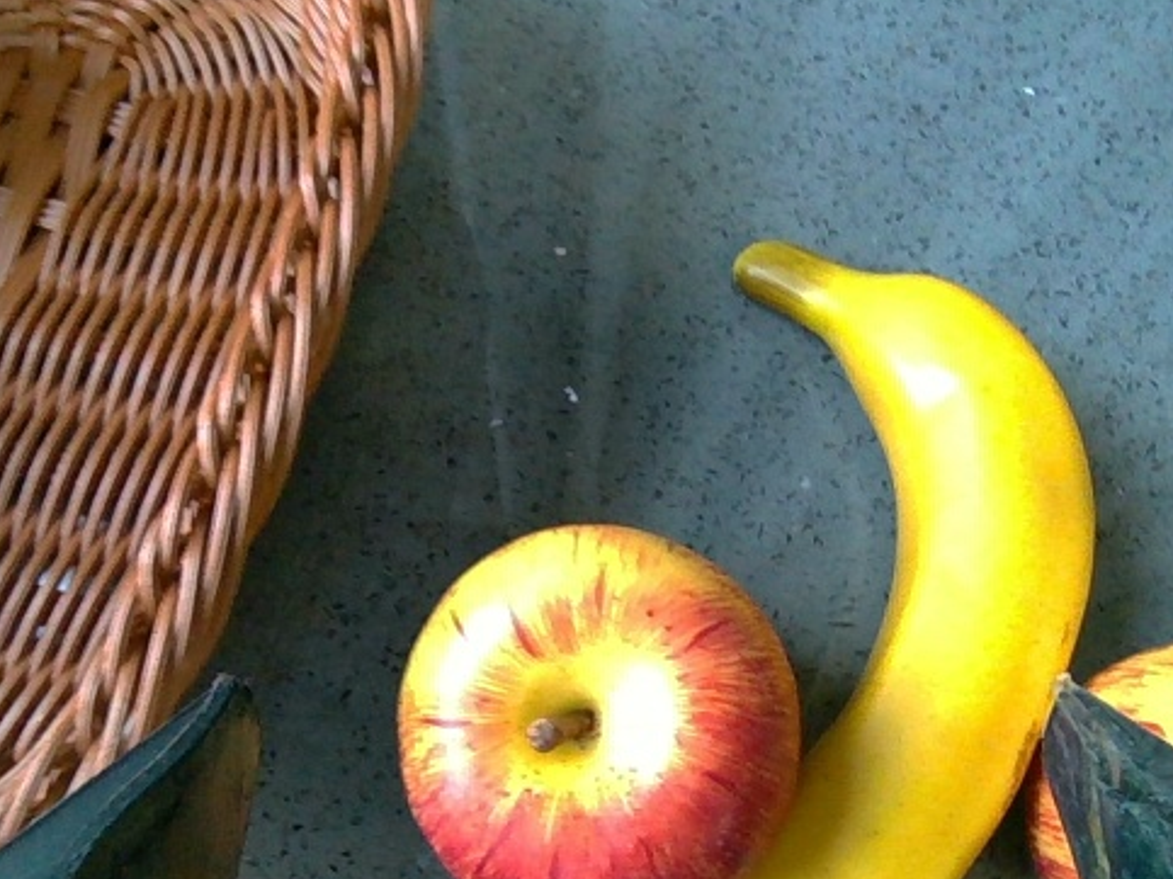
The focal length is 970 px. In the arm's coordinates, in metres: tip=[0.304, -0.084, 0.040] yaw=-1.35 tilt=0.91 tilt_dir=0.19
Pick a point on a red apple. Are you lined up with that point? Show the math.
Red apple: pixel (601, 693)
Going straight down, the gripper lands at: (586, 776)
Error right in the image ≈ 0.002 m
Error up in the image ≈ 0.014 m
Image right, in the arm's axes = (cos(yaw), sin(yaw)) = (cos(-1.35), sin(-1.35)) = (0.219, -0.976)
Image up, in the arm's axes = (-sin(yaw), cos(yaw)) = (0.976, 0.219)
Move = error right × image right + error up × image up = 0.002 × (0.219, -0.976) + 0.014 × (0.976, 0.219) = (0.014, 0.001) m
Target = tip + move = (0.304, -0.084) + (0.014, 0.001) = (0.318, -0.083) m
Distance to move = √(0.014² + 0.001²) = 0.014 m
Lined up (within 0.02 m)? 0.014 < 0.02, so yes
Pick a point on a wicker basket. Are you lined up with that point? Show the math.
Wicker basket: pixel (61, 297)
Going straight down, the gripper lands at: (586, 776)
Error right in the image ≈ -0.124 m
Error up in the image ≈ 0.115 m
Image right, in the arm's axes = (cos(yaw), sin(yaw)) = (cos(-1.35), sin(-1.35)) = (0.219, -0.976)
Image up, in the arm's axes = (-sin(yaw), cos(yaw)) = (0.976, 0.219)
Move = error right × image right + error up × image up = -0.124 × (0.219, -0.976) + 0.115 × (0.976, 0.219) = (0.085, 0.146) m
Target = tip + move = (0.304, -0.084) + (0.085, 0.146) = (0.389, 0.062) m
Distance to move = √(0.085² + 0.146²) = 0.169 m
Lined up (within 0.02 m)? 0.169 ≥ 0.02, so no
